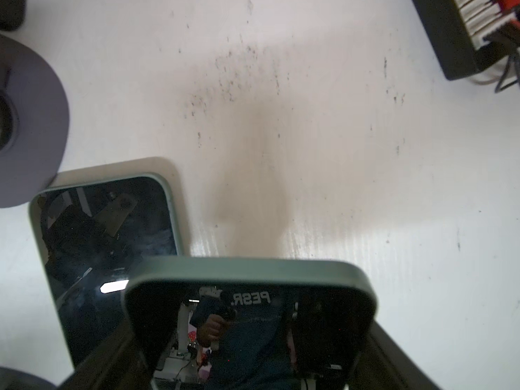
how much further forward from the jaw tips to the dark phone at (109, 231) 4cm ahead.
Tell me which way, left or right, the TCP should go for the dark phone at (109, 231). My answer: left.
